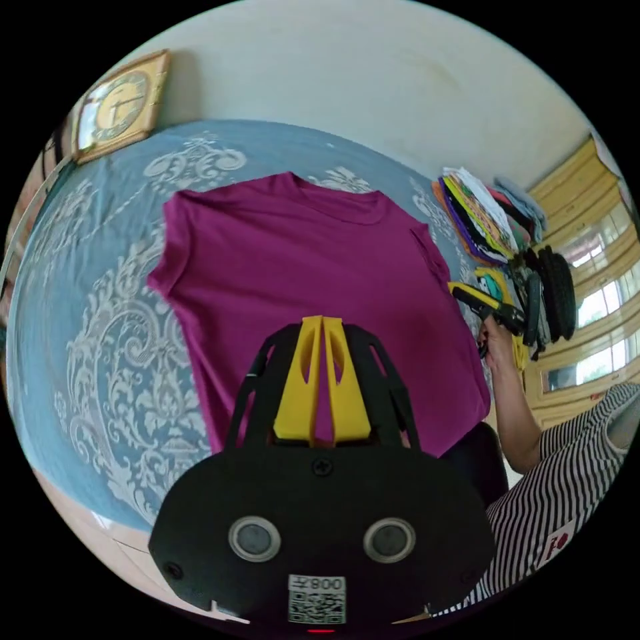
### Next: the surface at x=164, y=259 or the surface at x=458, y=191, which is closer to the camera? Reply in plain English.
Comparing the surface at x=164, y=259 and the surface at x=458, y=191, the smaller distance from the camera belongs to the surface at x=164, y=259.

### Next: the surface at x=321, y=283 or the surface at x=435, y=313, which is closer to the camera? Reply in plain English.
Comparing the surface at x=321, y=283 and the surface at x=435, y=313, the smaller distance from the camera belongs to the surface at x=321, y=283.

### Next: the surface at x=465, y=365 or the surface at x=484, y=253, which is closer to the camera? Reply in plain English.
Comparing the surface at x=465, y=365 and the surface at x=484, y=253, the smaller distance from the camera belongs to the surface at x=465, y=365.

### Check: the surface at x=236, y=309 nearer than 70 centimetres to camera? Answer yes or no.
Yes.

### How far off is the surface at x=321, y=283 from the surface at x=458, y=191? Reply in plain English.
The surface at x=321, y=283 lies at a distance from the surface at x=458, y=191 of about 126.4 centimetres.

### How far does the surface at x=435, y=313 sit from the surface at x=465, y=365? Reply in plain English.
The distance of the surface at x=465, y=365 from the surface at x=435, y=313 is about 24.4 centimetres.

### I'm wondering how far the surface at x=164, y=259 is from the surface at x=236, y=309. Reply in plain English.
A string stretched from the surface at x=236, y=309 to the surface at x=164, y=259 would measure 22.8 centimetres.

